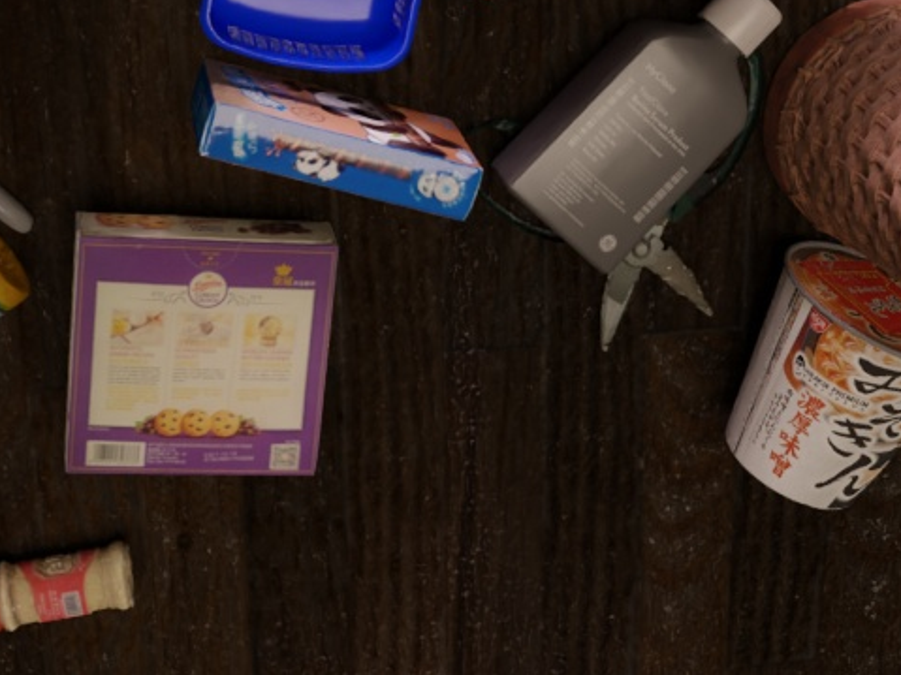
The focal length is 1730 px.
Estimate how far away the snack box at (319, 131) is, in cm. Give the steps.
Opposite edges: (195, 106), (483, 177)
Physical size ≈ 16.2 cm
Apparent size = √((483 - 195)² + (177 - 106)²) = 297 px
Depth = focal length × physical size / apparent size = 1730 × 16.2 / 297 = 94.4 cm
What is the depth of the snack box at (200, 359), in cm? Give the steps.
Opposite edges: (70, 344), (329, 344)
Physical size ≈ 14.6 cm
Apparent size = 329 - 70 = 259 px
Depth = focal length × physical size / apparent size = 1730 × 14.6 / 259 = 97.5 cm
